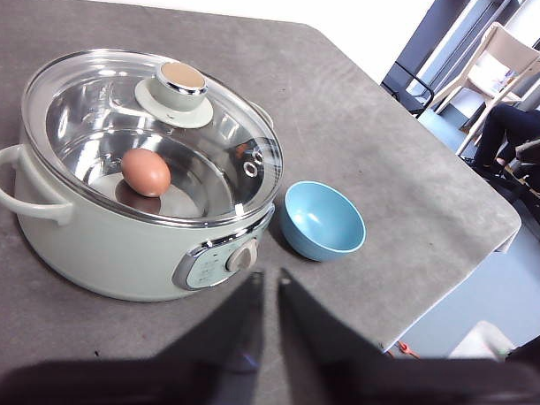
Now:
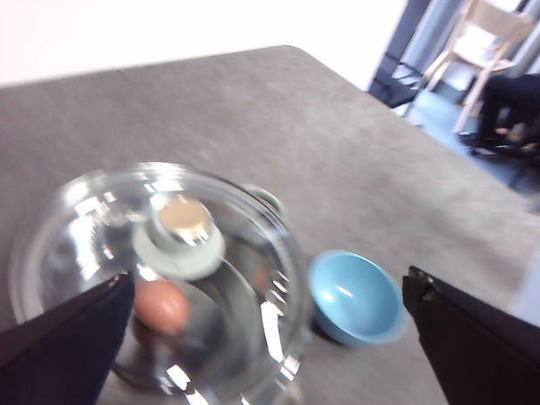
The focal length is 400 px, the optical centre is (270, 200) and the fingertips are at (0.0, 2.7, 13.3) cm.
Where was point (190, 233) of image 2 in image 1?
[186, 87]
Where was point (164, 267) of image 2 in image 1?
[159, 114]
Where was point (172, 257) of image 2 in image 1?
[166, 108]
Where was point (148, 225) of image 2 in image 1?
[150, 79]
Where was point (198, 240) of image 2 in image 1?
[190, 91]
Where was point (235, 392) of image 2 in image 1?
[203, 222]
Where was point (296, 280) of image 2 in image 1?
[271, 165]
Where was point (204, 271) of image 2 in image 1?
[192, 127]
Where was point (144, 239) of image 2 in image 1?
[145, 93]
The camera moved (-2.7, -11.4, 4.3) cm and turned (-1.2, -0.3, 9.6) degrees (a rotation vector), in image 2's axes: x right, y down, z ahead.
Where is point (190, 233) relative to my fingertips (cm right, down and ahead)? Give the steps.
Match in image 1: (186, 87)
Lens distortion: small
With the camera's turn undone = (186, 87) rotated by (1.2, 0.3, -9.6) degrees = (169, 94)
Shift in y = 94 − 233 = -139 px
Pixels from centre = 94 − 200 = -106 px
Depth = (focal length × move down − pixels from centre × move ahead) ÷ shift = (400 × (-11.4) − (-106) × 4.3) ÷ (-139) = (-4560 − (-455.8)) ÷ (-139) = -4104.2 ÷ (-139) = 29.5 cm
Right of the camera = (x − centre x) × depth ÷ focal length = (190 − 270) × 29.5 ÷ 400 = -5.9 cm
Down from the camera = (y − centre y) × depth ÷ focal length = (233 − 200) × 29.5 ÷ 400 = 2.4 cm
Offset = (right, down, depth) − fingertips = (-5.9, 2.4, 29.5) − (0.0, 2.7, 13.3) = (-5.9, -0.3, 16.2) cm
If I closed now, would that point be between the fingertips? no
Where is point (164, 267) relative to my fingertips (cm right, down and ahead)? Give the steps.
Match in image 1: (159, 114)
Lens distortion: small
With the camera's turn undone = (159, 114) rotated by (1.2, 0.3, -9.6) degrees = (147, 125)
Shift in y = 125 − 267 = -142 px
Pixels from centre = 125 − 200 = -75 px
Depth = (focal length × move down − pixels from centre × move ahead) ÷ shift = (400 × (-11.4) − (-75) × 4.3) ÷ (-142) = (-4560 − (-322.5)) ÷ (-142) = -4237.5 ÷ (-142) = 29.8 cm
Right of the camera = (x − centre x) × depth ÷ focal length = (164 − 270) × 29.8 ÷ 400 = -7.9 cm
Down from the camera = (y − centre y) × depth ÷ focal length = (267 − 200) × 29.8 ÷ 400 = 5.0 cm
Offset = (right, down, depth) − fingertips = (-7.9, 5.0, 29.8) − (0.0, 2.7, 13.3) = (-7.9, 2.3, 16.5) cm
If I closed now, would that point be between the fingertips? no
